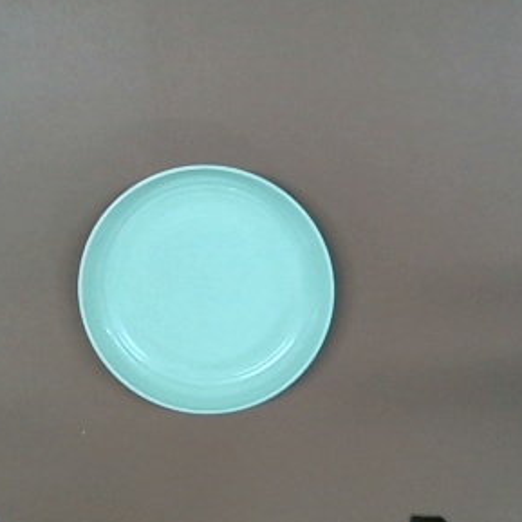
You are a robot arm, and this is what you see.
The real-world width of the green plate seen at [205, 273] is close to 0.199 metres.
